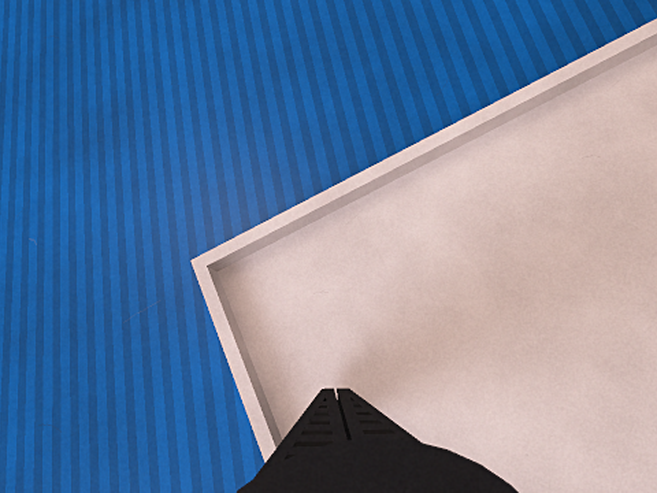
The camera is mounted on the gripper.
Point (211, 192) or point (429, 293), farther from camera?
point (211, 192)
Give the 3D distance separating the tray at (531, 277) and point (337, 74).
0.125 metres
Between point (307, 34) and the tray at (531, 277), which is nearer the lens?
the tray at (531, 277)
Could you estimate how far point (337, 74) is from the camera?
0.208 metres
